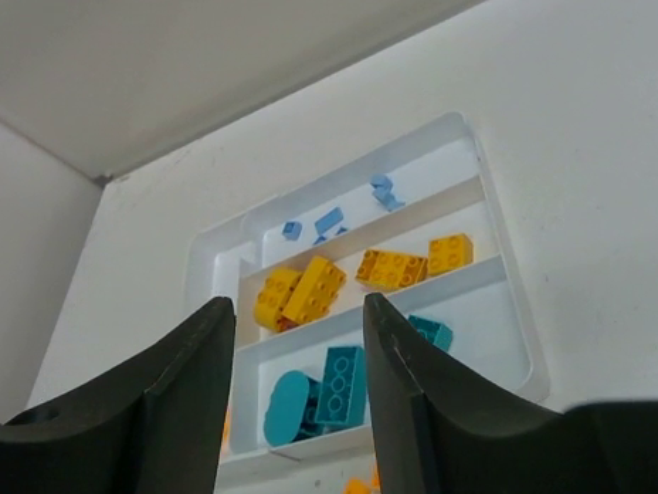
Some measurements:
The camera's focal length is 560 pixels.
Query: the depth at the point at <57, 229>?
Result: 97.3 cm
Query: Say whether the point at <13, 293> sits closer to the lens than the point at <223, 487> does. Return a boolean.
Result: false
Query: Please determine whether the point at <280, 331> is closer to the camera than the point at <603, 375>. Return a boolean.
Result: false
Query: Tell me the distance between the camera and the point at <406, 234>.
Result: 51.5 cm
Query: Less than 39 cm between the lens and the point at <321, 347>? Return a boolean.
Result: false
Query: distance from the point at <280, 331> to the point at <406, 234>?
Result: 14.6 cm
